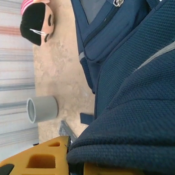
### Tell me the width of the grey cup seen at [42, 109] in the real world. [cm]
10.1 centimetres

### If I'm looking through this camera, how far away is the grey cup seen at [42, 109]? [cm]
49.8 centimetres

